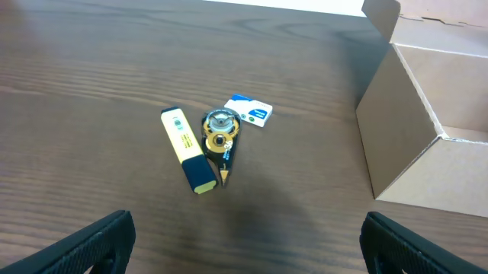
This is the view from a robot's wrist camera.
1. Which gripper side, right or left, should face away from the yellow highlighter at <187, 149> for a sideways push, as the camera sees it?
right
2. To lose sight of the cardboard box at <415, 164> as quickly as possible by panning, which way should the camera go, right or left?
left
